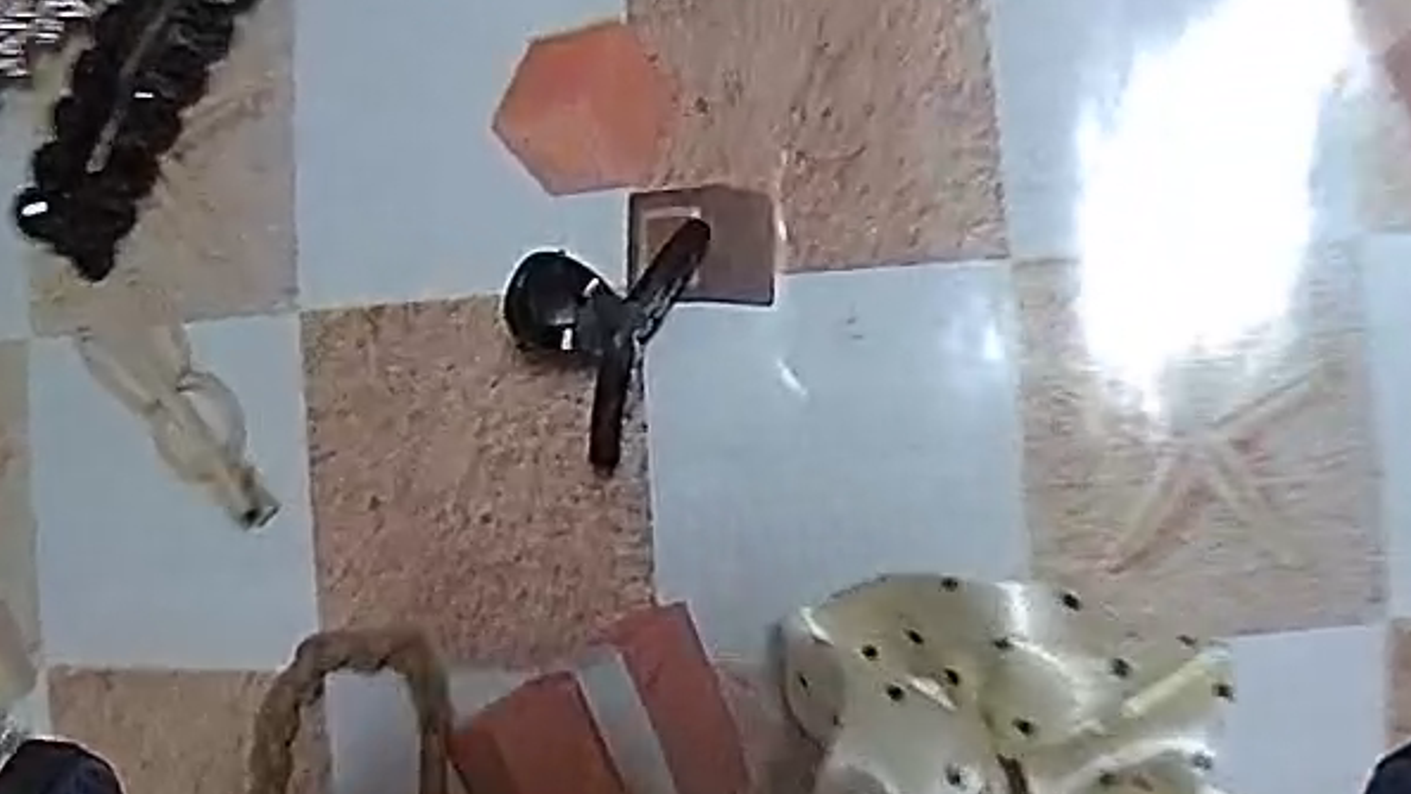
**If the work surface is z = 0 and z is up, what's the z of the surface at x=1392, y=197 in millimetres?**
0

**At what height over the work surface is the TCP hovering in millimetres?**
117

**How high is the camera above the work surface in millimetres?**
247

